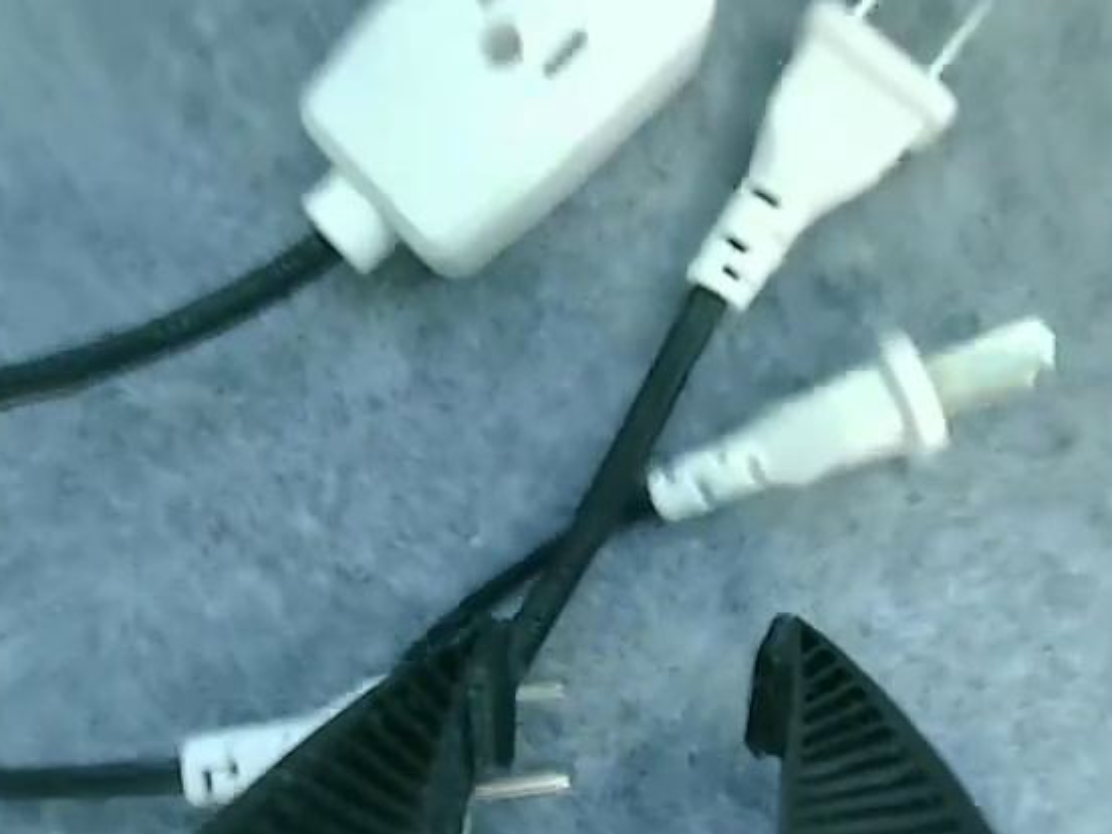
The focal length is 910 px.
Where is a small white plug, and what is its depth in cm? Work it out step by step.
Location: (885, 411)
Edges: (699, 515), (1040, 320)
Span in the image = sqrt((1040 - 699)^2 + (515 - 320)^2) = 393 px
Real span: about 5.4 cm
Distance from the camera = focal length * real span / span in the image = 910 * 5.4 / 393 = 12.5 cm
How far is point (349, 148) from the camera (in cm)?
11.9
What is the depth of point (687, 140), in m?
0.133
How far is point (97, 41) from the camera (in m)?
0.132
